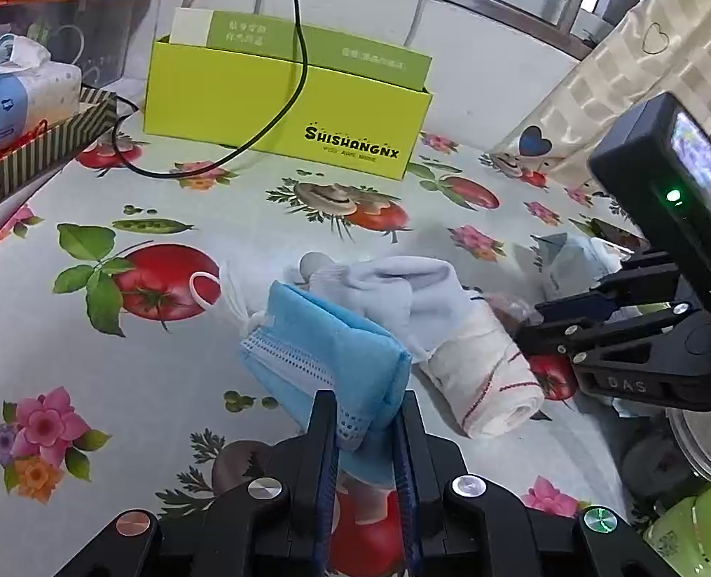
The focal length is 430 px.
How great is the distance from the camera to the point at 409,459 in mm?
87

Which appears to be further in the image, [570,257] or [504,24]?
[504,24]

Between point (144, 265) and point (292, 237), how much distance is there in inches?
4.23

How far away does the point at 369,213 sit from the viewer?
0.360 metres

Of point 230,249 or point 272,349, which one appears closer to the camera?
point 272,349

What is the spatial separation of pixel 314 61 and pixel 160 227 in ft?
0.666

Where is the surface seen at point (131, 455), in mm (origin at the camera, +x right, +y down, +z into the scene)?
(-96, 71, 156)

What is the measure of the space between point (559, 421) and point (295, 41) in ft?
1.192

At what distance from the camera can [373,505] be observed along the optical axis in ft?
0.559

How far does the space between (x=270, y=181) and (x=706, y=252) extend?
0.324 m

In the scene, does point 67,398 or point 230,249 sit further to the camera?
point 230,249

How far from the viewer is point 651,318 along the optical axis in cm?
15.8

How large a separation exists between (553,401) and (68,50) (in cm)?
60.2

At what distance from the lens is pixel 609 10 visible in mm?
505

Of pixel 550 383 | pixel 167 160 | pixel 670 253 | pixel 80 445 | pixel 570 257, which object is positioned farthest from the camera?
pixel 167 160

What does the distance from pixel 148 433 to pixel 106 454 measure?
0.88 inches

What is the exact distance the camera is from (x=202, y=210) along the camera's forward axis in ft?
0.986

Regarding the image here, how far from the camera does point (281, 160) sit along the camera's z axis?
0.398 m

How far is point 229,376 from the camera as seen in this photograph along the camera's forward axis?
202mm

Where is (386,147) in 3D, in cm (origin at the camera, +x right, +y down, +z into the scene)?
(3.0, -14.0, 41.0)

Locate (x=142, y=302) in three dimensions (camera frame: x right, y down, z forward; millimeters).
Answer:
(-119, 7, 220)

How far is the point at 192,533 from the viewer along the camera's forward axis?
6.6cm

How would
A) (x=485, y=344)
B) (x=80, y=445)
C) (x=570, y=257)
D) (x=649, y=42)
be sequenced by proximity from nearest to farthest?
(x=80, y=445) → (x=485, y=344) → (x=570, y=257) → (x=649, y=42)
